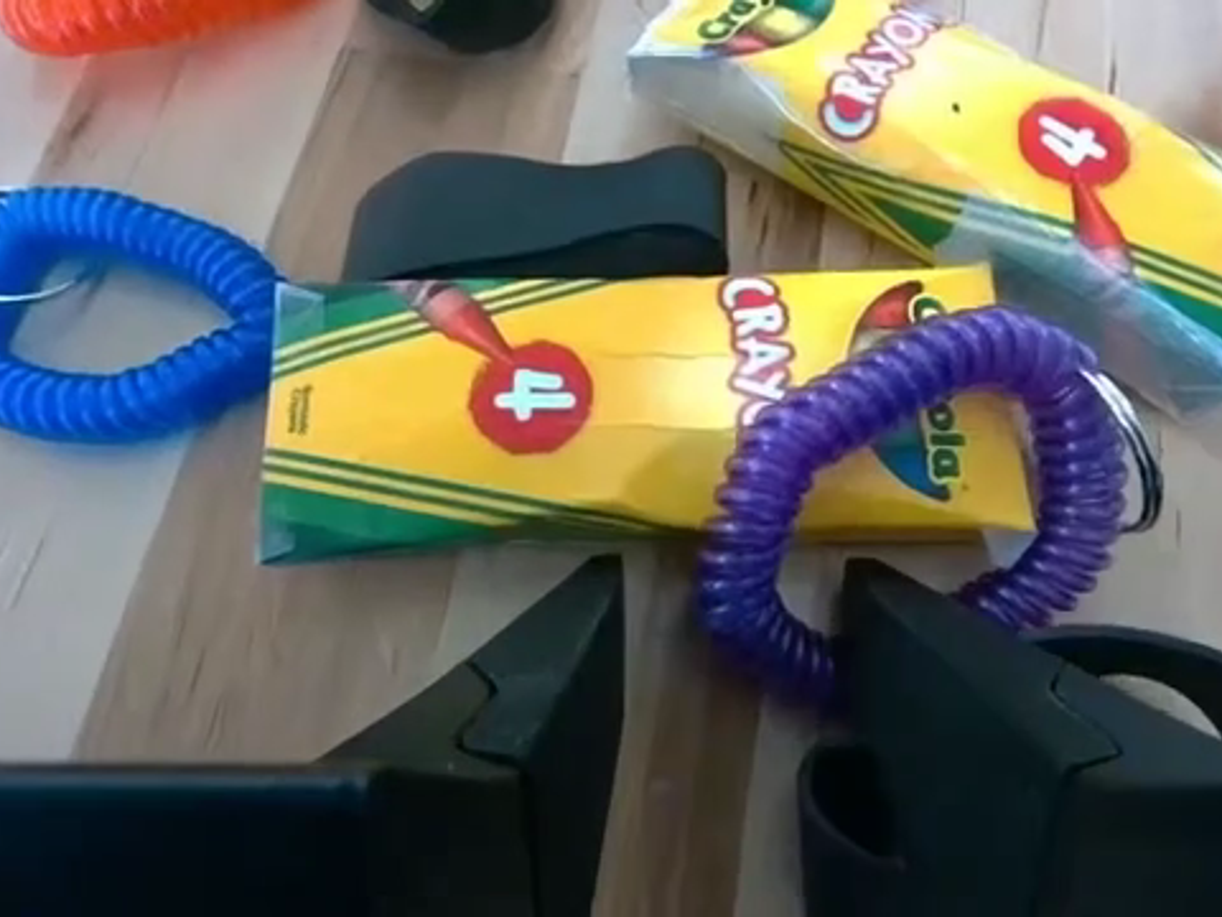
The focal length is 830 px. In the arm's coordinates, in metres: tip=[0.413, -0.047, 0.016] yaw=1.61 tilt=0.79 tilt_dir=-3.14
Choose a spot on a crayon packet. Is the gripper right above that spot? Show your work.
Crayon packet: pixel (602, 406)
Spot straight below the gripper: (733, 608)
Error right in the picture: about -0.017 m
Error up in the picture: about 0.020 m
Picture right, in the arm's axes = (cos(yaw), sin(yaw)) = (cos(1.61), sin(1.61)) = (-0.039, 0.999)
Picture up, in the arm's axes = (-sin(yaw), cos(yaw)) = (-0.999, -0.039)
Move = error right * picture right + error up * picture up = -0.017 * (-0.039, 0.999) + 0.020 * (-0.999, -0.039) = (-0.019, -0.018) m
Target = tip + move = (0.413, -0.047) + (-0.019, -0.018) = (0.394, -0.065) m
Distance to move = sqrt((-0.019)^2 + (-0.018)^2) = 0.026 m
Lined up (within 0.02 m)? 0.026 >= 0.02, so no
